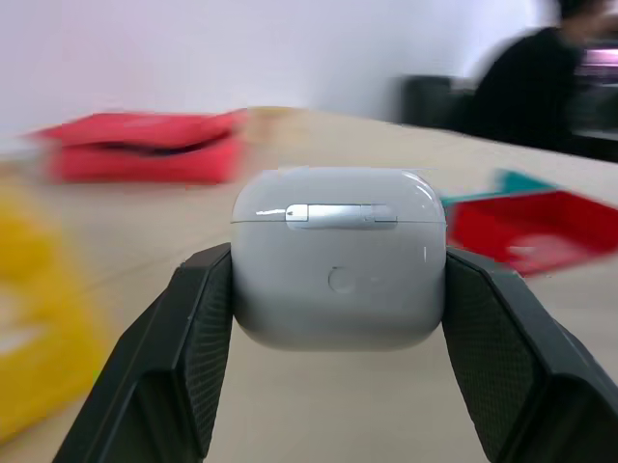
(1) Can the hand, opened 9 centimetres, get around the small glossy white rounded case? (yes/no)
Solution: yes
